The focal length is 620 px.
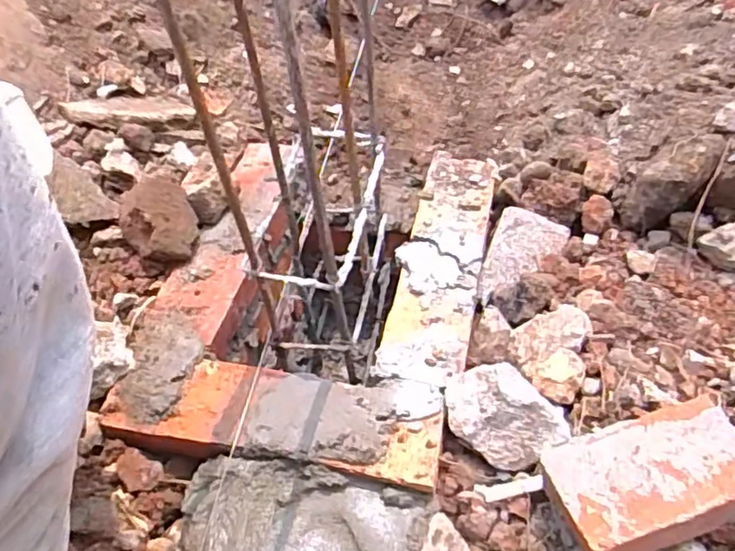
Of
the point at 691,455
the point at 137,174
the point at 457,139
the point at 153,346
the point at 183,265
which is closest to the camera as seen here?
the point at 691,455

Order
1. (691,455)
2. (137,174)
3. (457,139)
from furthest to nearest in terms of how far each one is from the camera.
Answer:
(457,139) → (137,174) → (691,455)

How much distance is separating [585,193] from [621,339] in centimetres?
18.8

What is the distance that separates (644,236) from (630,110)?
6.34 inches

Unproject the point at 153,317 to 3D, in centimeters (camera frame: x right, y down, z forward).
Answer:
(-21.0, 4.1, 60.3)

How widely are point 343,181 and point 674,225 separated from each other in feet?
1.244

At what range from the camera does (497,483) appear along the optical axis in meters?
0.485

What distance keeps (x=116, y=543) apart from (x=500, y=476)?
310 mm

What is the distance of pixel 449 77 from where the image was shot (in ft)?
3.375

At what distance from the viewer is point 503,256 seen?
2.147ft

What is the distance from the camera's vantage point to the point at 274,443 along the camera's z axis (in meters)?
0.502

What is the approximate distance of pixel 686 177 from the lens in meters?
0.584

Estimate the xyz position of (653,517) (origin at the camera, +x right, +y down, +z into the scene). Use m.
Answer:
(0.184, 0.156, 0.392)

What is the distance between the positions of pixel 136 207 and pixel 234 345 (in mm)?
171

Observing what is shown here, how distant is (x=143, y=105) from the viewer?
30.85 inches

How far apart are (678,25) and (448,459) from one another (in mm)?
661

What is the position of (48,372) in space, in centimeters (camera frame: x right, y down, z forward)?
(-10.3, 3.2, 19.9)

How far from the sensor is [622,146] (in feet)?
2.246

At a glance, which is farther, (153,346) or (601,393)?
(153,346)

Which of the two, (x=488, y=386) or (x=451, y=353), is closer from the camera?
(x=488, y=386)

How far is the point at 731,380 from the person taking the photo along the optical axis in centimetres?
49.3

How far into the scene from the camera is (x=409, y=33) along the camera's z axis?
3.780 feet
